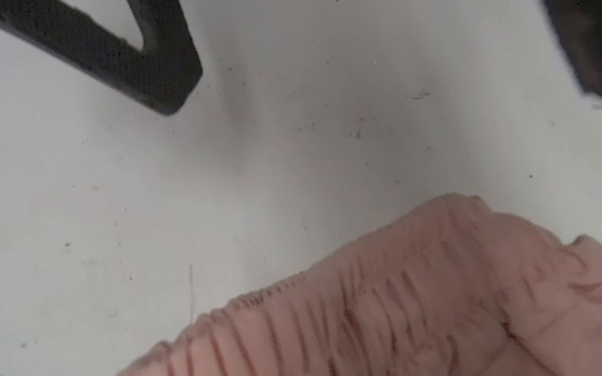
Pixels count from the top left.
- distance from camera to point (88, 282) (centimeters): 16
- depth margin point (513, 146) over point (60, 340) (centimeters): 10
- point (481, 119) depth estimate (centimeters): 25
- point (288, 201) → point (60, 340) length (centimeters): 9
- distance from camera to point (259, 220) (centimeters): 19
